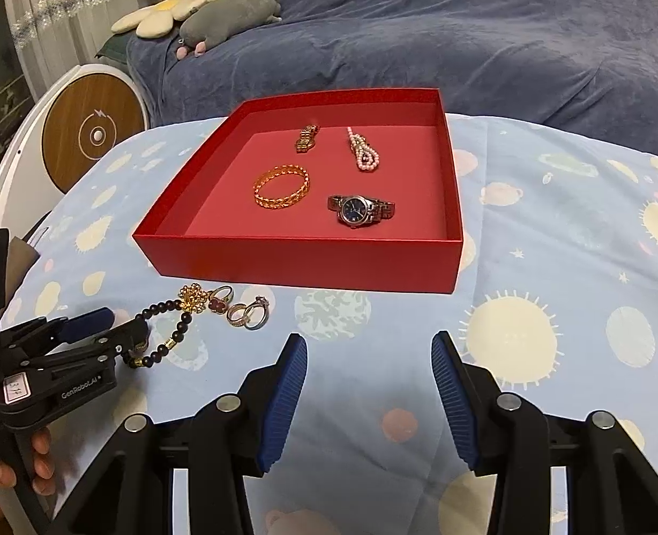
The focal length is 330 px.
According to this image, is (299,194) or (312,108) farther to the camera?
(312,108)

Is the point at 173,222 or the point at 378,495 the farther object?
the point at 173,222

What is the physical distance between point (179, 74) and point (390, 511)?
1.264 metres

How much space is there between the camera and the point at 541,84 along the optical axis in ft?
1.881

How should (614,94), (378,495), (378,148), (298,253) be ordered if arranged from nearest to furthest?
(378,495) → (298,253) → (378,148) → (614,94)

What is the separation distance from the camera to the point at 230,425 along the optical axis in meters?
0.074

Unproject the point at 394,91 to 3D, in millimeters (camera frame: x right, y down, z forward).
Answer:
(69, -195, 323)

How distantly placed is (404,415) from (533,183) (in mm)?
231

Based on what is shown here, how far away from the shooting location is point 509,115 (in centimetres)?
64.9

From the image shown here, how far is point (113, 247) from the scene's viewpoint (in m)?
0.309

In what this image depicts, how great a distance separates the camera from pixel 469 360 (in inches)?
6.83

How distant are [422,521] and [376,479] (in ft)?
0.109

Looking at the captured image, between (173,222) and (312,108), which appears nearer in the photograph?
(173,222)

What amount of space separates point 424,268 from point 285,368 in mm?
117

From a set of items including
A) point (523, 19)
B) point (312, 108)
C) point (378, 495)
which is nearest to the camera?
point (378, 495)

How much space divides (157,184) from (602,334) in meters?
0.476

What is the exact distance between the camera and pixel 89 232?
0.343m

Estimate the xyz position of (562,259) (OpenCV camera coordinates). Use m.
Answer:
(0.171, -0.004, 0.200)

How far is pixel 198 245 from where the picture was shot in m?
0.214

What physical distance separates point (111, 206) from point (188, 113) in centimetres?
80.3

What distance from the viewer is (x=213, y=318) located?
0.228 m

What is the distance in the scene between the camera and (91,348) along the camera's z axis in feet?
0.517

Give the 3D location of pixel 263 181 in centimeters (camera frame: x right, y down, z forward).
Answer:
(-6.7, -8.5, 32.0)
